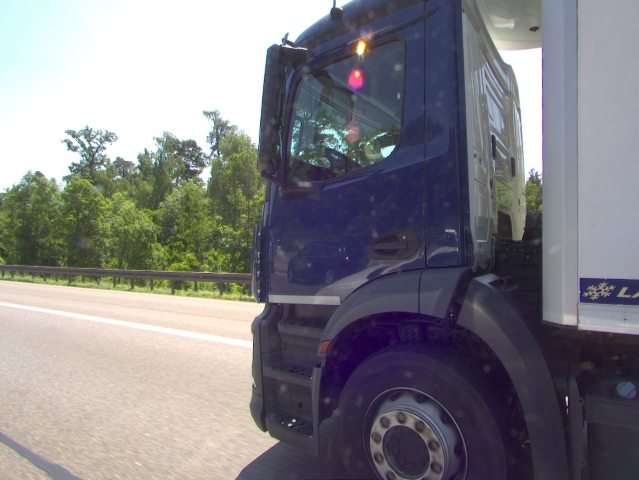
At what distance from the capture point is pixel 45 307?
1085cm

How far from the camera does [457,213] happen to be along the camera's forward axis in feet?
6.33

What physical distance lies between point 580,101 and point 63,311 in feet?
37.8

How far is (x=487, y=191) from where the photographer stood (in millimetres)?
1859

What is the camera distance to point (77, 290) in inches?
621

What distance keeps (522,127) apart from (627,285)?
1949 millimetres

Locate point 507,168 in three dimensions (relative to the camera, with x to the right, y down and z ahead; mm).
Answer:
(985, -360, 2008)

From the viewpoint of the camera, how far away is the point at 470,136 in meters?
1.89

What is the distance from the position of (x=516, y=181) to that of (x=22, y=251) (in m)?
56.2

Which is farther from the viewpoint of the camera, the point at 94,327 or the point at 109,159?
the point at 109,159

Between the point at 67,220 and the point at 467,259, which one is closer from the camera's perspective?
the point at 467,259

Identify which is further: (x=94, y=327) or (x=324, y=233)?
(x=94, y=327)

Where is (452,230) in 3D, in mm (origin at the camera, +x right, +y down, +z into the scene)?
(664, -46, 1919)

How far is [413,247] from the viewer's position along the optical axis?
6.58 ft

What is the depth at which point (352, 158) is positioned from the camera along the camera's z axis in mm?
2560

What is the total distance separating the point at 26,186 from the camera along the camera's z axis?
151 feet

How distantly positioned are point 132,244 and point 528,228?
110 feet

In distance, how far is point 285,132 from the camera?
2.14m

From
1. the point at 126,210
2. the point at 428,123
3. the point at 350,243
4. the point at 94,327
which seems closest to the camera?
the point at 428,123

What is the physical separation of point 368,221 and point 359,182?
23cm

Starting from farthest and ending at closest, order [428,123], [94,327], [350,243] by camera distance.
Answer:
[94,327] > [350,243] > [428,123]

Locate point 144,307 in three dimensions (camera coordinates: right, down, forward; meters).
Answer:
(-4.69, 1.75, 10.81)

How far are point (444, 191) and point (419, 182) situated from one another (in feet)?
0.47
